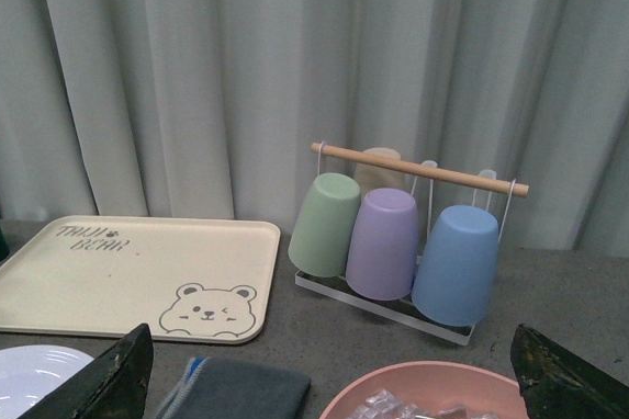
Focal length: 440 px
Which side edge of the image is the rack near (418, 169) not close to, left or right?
Answer:
left
Were the rack near (418, 169) exchanged with an item placed at the very middle of the picture, in which direction, right or left, would the item be carried?
Answer:
right
